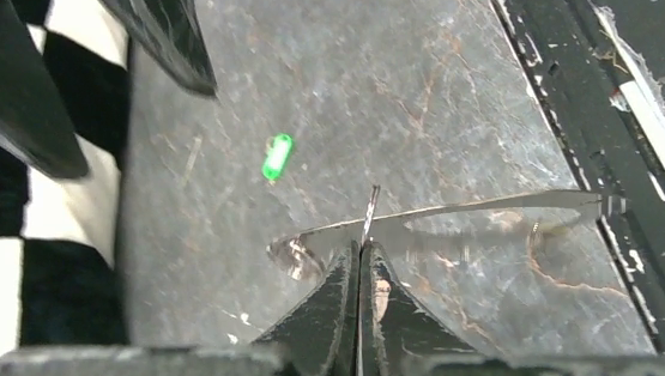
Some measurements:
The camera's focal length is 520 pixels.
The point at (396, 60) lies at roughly 48.1 cm from the camera.
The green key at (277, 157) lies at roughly 54.2 cm from the camera.
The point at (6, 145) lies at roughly 16.0 cm from the camera.
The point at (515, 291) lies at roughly 35.6 cm from the camera.
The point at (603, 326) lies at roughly 31.6 cm from the camera.
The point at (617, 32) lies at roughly 35.5 cm from the camera.
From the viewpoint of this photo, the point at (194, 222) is 60.4 cm away.
